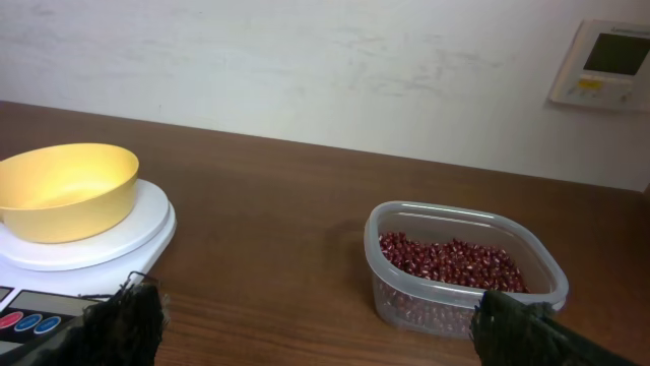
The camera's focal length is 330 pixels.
[request] How far ahead of the fingertips is the bowl @ [66, 188], measured along the gripper's pointing direction?
(1) 23.2 cm
(2) 39.5 cm
[reply] 1
[request] For alignment with the scale @ [133, 229], what lateral step should the arm take?
(1) left 17.9 cm
(2) right 17.9 cm
[reply] 1
[request] Determine if the end effector, advanced 10 cm along its pointing direction, would still be short of the scale @ [133, 229].
(1) Yes
(2) No
[reply] 1
[request] What's the lateral misalignment of the bowl @ [66, 188] relative to the jaws?
(1) left 26.7 cm
(2) right 26.7 cm
[reply] 1
